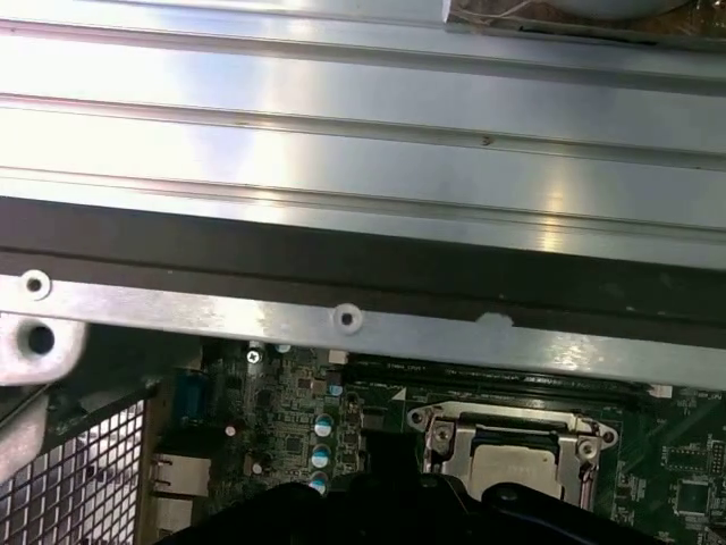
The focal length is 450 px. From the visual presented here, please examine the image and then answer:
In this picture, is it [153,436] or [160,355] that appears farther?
[153,436]

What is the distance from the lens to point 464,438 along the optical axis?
21.3cm

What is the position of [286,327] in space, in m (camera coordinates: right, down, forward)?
(-0.012, 0.008, 0.071)

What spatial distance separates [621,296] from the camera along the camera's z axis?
0.069 metres

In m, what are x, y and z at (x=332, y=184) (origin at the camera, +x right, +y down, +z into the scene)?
(-0.015, -0.051, 0.248)

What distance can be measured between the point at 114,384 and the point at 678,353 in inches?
5.02

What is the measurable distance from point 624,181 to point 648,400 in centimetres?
11.9

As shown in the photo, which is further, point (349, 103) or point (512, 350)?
point (349, 103)

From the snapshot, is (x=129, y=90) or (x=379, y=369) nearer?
(x=379, y=369)

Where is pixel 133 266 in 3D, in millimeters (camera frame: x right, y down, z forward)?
(-36, -2, 71)

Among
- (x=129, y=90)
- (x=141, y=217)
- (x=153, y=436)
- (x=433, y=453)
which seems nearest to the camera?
(x=141, y=217)

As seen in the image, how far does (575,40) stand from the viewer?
0.800 ft

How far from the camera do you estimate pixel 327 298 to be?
0.070 m

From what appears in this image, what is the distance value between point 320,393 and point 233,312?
6.15 inches

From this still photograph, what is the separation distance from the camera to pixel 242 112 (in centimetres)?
24.6

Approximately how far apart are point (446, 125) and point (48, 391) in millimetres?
221

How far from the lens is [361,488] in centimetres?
11.1

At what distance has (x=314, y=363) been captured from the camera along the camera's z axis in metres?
0.221

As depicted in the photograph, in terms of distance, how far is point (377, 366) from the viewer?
21.9 centimetres

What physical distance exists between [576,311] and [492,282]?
0.014 m

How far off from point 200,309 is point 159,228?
1.4 cm

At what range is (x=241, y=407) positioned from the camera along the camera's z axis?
221 millimetres

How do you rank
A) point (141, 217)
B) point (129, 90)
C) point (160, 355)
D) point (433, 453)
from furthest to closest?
point (129, 90), point (433, 453), point (160, 355), point (141, 217)
